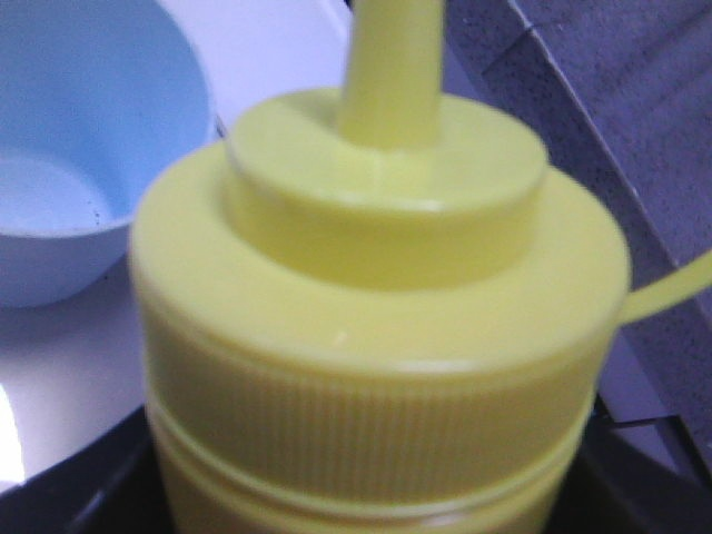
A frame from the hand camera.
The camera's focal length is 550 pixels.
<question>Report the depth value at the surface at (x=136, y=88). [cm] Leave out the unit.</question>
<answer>14.9</answer>
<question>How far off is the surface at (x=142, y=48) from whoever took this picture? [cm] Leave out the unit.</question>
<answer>14.1</answer>
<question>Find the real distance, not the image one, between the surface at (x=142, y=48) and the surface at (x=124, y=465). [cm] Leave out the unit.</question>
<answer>10.8</answer>
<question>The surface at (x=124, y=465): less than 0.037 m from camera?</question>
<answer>no</answer>
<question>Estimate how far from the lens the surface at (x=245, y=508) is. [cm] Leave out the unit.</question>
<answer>6.5</answer>
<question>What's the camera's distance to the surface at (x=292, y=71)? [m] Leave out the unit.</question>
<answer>0.317</answer>
